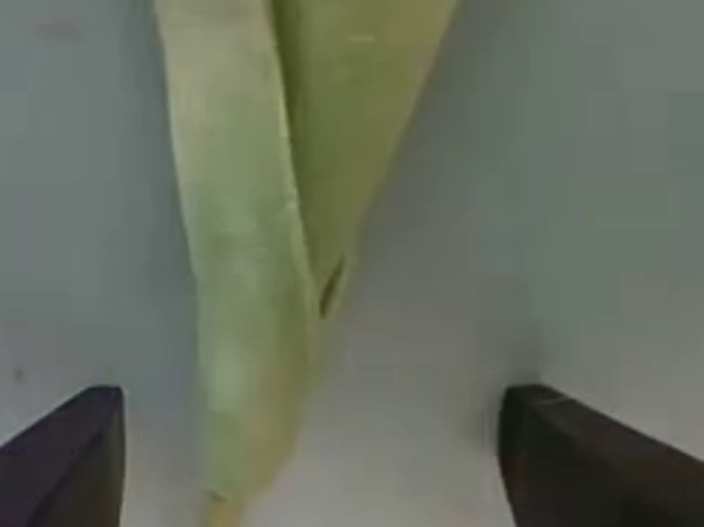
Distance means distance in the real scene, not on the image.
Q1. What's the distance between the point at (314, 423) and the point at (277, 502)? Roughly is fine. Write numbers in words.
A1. Fourteen millimetres.

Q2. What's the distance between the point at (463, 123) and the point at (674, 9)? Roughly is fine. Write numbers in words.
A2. Twenty-two millimetres.

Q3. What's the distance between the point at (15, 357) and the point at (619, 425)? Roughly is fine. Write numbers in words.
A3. Sixty-eight millimetres.

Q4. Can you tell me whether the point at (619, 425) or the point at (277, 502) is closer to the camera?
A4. The point at (619, 425).

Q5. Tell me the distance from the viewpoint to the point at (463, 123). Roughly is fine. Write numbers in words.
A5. Ninety-six millimetres.

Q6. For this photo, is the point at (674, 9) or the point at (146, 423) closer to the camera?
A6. The point at (674, 9).

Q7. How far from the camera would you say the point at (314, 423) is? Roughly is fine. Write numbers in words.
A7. One hundred twelve millimetres.

